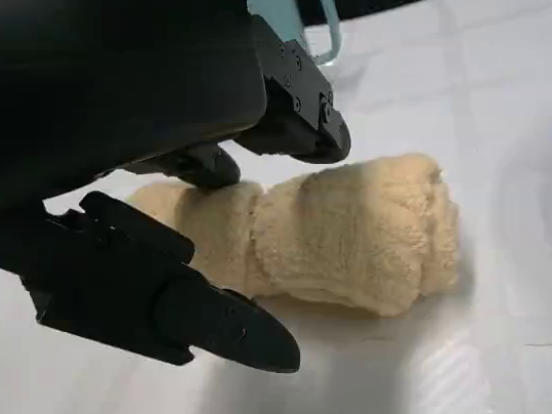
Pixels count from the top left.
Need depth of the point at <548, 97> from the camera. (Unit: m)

0.246 m

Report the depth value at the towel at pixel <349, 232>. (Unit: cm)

15.6 cm

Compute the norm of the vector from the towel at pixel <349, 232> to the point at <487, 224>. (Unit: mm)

86 mm

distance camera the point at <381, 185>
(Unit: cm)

15.6 cm

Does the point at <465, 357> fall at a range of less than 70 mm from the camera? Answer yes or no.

no

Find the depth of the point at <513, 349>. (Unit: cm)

15.1 cm

